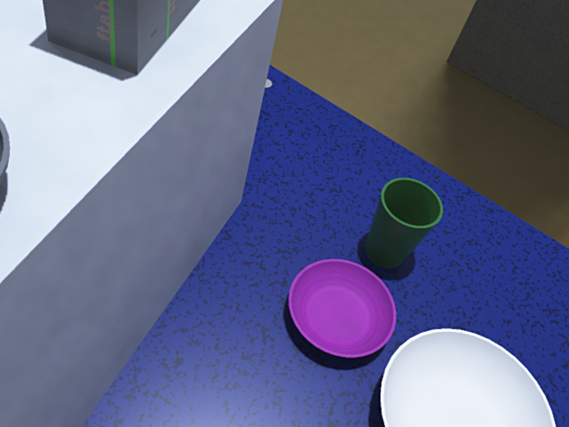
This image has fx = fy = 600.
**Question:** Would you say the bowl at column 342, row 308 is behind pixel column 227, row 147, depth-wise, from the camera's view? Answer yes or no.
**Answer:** Yes.

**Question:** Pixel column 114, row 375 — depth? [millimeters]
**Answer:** 559 millimetres.

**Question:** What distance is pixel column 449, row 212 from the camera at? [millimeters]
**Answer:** 776 millimetres.

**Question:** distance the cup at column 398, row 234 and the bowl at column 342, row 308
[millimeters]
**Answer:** 100 millimetres.

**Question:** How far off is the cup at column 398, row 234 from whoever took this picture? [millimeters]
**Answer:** 640 millimetres.

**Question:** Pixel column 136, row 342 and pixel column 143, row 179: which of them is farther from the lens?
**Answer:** Pixel column 136, row 342.

